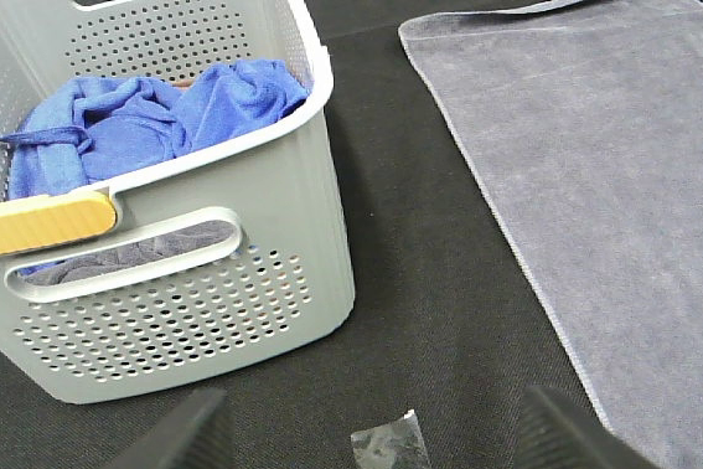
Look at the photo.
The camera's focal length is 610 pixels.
offset from gripper axis to the bright blue cloth at pixel (140, 112):
Left: 181 millimeters and up: 15 millimeters.
distance from camera to the bright blue cloth at pixel (140, 112):
497 millimeters.
